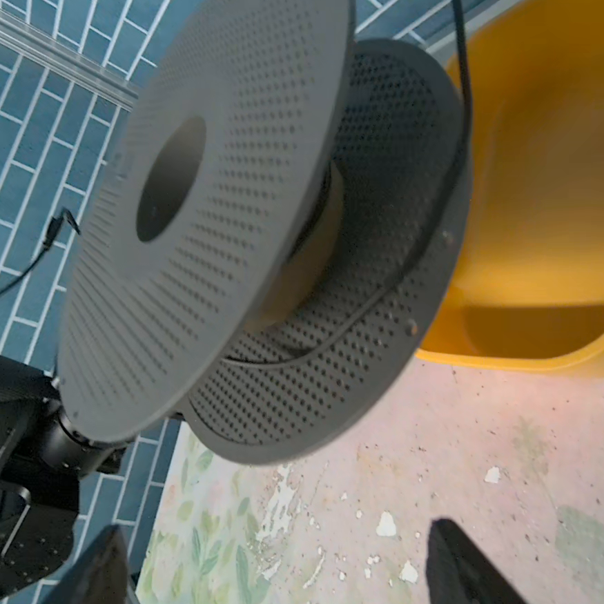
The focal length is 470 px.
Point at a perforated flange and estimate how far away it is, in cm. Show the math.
Location: (261, 416)
Edge pixels: (260, 462), (445, 75)
Span in the image = √((445 - 260)² + (462 - 75)²) = 429 px
Actual span ≈ 14.7 cm
Distance = focal length · actual span / span in the image = 470 · 14.7 / 429 = 16.1 cm
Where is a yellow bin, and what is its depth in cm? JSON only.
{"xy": [565, 289], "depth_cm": 30.2}
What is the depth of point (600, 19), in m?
0.313
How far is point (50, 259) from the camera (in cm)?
75.9
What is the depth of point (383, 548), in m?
0.362
